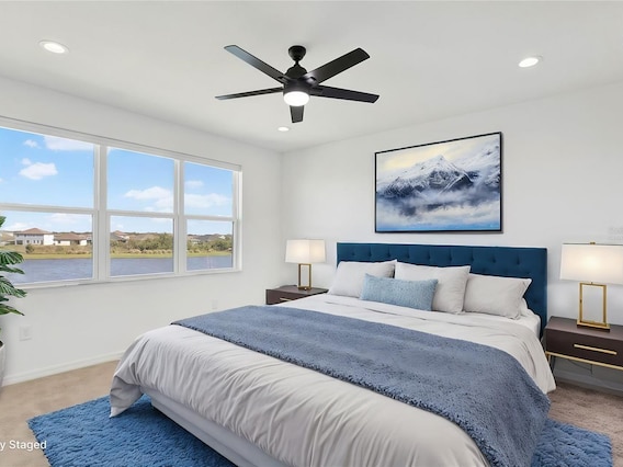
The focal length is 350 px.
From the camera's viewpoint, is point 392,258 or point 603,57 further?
point 392,258

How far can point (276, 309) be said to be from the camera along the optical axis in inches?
118

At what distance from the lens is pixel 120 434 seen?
84.9 inches

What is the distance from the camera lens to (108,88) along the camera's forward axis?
3015mm

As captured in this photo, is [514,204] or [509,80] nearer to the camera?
[509,80]

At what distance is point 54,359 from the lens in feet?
10.1

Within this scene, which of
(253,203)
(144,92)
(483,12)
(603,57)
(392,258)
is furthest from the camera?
(253,203)

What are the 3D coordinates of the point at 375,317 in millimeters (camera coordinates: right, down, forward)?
(510, 672, 2860)

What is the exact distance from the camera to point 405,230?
408 cm

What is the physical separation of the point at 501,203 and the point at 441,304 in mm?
1232

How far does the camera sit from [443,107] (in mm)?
3519

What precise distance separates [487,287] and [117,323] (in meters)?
3.54

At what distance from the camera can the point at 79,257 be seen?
3.36m

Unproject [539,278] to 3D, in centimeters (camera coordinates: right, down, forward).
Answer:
(203, 41, 325)

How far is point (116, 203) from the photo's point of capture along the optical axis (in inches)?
142

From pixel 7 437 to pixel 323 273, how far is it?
3481 millimetres

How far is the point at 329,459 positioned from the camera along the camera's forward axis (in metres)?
1.36

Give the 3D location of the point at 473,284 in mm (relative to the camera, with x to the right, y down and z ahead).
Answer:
(1429, 452, 3203)

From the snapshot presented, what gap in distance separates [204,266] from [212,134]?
1.67 meters

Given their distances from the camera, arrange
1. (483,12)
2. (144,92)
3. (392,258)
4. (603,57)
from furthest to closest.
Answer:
(392,258)
(144,92)
(603,57)
(483,12)

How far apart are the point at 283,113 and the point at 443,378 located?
2898mm

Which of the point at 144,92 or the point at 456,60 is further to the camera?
the point at 144,92

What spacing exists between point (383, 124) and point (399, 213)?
1.02 metres
